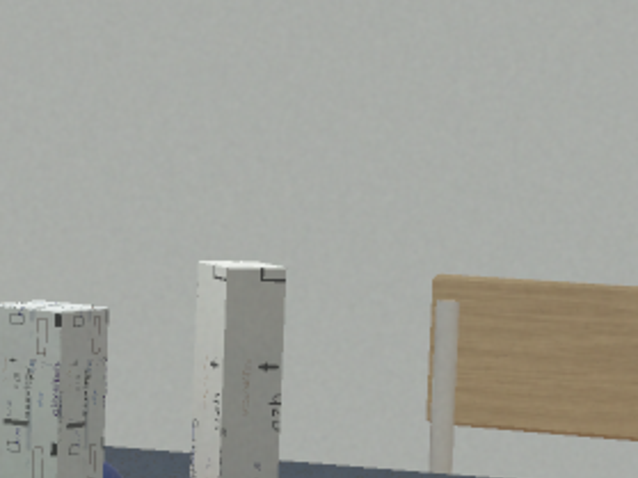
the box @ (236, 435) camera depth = 1.38 metres.
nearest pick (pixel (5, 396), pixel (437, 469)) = Pixel (5, 396).
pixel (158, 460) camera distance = 1.96 metres.
